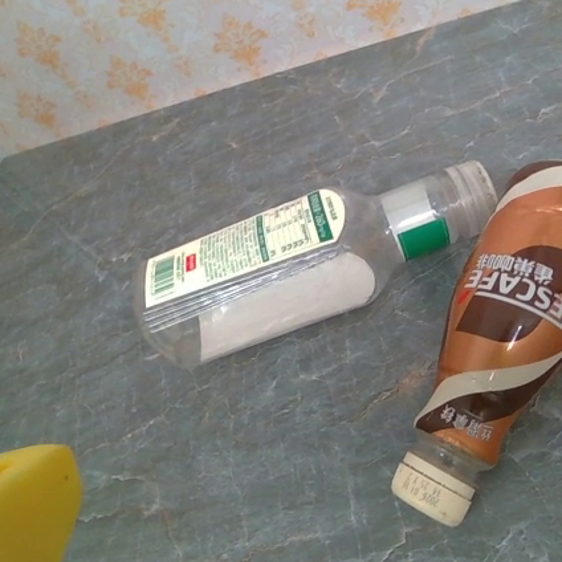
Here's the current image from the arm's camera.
I'm about to grab the green-labelled bottle @ (263, 272). How wide is it? Reply in plain English.
Just about 6.8 cm.
What's the distance from my viewpoint to the green-labelled bottle @ (263, 272)? Reply in plain English.
It's 26.8 cm away.
Need to know how long the green-labelled bottle @ (263, 272) is before moving on. Reply in plain English.
I make the green-labelled bottle @ (263, 272) about 20.1 cm.
